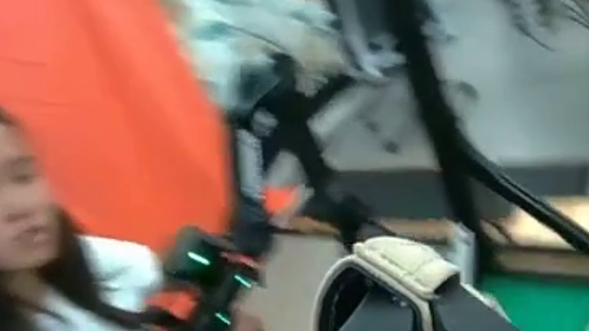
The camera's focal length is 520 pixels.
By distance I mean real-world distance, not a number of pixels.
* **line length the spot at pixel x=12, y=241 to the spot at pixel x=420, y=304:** 705 millimetres
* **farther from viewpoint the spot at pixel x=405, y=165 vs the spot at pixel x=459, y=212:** the spot at pixel x=405, y=165
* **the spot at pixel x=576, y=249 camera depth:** 720 millimetres
